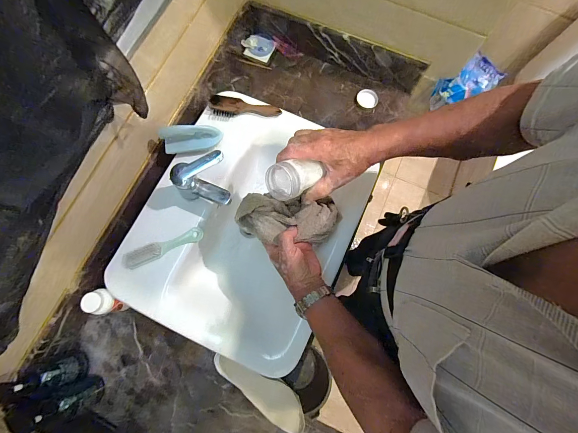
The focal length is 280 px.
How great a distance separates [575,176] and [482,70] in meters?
0.785

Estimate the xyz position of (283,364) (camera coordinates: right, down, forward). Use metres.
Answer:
(-0.010, 0.298, 0.568)

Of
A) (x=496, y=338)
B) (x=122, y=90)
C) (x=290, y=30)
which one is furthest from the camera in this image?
(x=290, y=30)

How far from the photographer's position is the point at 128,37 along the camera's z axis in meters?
0.461

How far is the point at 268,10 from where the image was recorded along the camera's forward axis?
29.25 inches

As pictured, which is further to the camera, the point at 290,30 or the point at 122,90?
the point at 290,30

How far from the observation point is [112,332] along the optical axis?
660mm

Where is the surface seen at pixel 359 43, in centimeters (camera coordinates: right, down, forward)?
(18.1, -44.8, 73.0)

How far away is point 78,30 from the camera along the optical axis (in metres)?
0.352

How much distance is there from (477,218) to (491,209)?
15mm

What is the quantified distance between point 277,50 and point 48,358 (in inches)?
36.98

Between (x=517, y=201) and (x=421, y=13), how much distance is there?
0.580 m

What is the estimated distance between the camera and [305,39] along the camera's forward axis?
0.777 m

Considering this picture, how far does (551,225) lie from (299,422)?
60.5cm

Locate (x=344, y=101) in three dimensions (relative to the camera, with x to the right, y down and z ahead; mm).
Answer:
(156, -320, 788)

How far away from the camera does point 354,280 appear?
4.226 feet

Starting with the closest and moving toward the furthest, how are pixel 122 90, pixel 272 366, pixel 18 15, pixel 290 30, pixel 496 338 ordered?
pixel 496 338
pixel 18 15
pixel 122 90
pixel 272 366
pixel 290 30

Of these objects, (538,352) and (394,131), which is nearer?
(538,352)

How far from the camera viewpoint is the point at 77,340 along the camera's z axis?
2.151ft

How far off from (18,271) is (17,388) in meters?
0.271

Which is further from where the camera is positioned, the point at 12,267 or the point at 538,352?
the point at 12,267

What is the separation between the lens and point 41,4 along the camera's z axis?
1.033 feet

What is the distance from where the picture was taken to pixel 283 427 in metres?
0.586
